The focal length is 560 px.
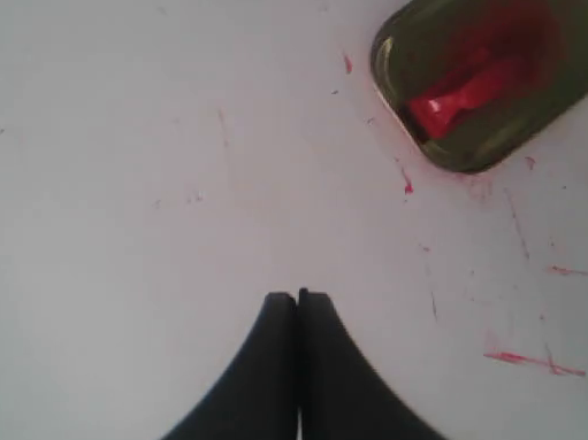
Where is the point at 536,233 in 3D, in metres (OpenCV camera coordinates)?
(0.118, 0.006, 0.280)

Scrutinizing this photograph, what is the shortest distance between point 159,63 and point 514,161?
0.584ft

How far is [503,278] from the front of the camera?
0.28 metres

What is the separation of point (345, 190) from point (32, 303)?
0.15 meters

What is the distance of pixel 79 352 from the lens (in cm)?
26.8

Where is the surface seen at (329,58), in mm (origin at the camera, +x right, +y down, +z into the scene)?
(17, -79, 271)

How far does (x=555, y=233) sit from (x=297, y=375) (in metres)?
0.23

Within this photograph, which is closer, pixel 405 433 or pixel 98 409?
pixel 405 433

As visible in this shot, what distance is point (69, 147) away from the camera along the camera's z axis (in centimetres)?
26.5

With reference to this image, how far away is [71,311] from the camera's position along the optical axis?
0.27m

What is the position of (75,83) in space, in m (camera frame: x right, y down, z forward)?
(-0.103, -0.064, 0.264)

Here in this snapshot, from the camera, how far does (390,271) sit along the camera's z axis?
27.7 cm

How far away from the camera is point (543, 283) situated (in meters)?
0.28

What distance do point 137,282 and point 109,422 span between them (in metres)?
0.07

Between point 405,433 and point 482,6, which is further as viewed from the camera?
point 482,6

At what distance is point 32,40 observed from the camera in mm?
262

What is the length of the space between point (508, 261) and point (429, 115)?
0.265 ft

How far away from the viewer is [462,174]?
27.6 centimetres

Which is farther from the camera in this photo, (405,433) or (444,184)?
(444,184)

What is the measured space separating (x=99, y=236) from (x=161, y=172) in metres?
0.04

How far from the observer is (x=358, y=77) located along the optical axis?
0.27 m
